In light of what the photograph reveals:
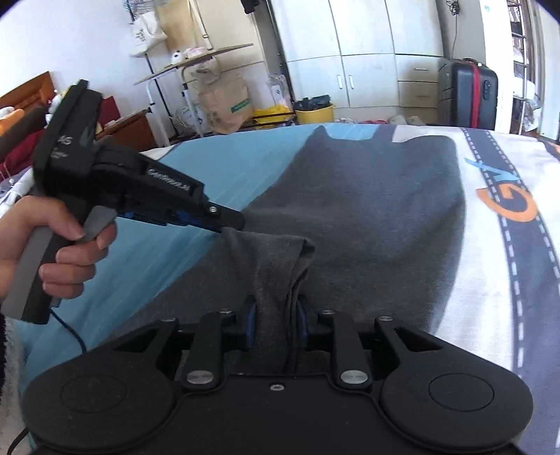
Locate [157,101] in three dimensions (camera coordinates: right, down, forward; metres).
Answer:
(-0.917, -1.088, 1.642)

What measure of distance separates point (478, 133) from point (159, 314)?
21.49 inches

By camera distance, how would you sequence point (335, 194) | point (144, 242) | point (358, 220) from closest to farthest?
1. point (358, 220)
2. point (335, 194)
3. point (144, 242)

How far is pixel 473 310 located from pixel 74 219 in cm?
29.3

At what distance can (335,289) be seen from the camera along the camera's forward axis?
0.501 feet

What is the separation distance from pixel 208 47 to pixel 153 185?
2019mm

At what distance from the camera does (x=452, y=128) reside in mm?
367

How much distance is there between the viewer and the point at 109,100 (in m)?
1.185

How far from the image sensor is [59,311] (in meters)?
0.243

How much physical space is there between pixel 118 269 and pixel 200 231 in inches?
4.69

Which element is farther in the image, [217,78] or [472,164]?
[217,78]

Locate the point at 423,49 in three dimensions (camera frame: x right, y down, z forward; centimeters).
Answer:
(94.7, -124.4, 112.1)

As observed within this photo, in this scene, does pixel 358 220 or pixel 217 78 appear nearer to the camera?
pixel 358 220

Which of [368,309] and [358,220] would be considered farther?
[358,220]

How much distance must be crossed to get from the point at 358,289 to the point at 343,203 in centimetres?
11.9

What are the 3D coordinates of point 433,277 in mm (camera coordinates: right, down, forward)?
(107, 23, 152)

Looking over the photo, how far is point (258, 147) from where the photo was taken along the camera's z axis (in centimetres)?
45.6

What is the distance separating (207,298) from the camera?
17.0cm

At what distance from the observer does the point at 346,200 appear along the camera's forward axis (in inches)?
9.76

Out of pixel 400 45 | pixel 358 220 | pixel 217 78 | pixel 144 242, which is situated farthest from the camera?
pixel 217 78

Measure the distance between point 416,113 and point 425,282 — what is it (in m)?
1.808

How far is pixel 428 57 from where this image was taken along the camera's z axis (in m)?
1.147

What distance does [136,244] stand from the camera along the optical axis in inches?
12.28
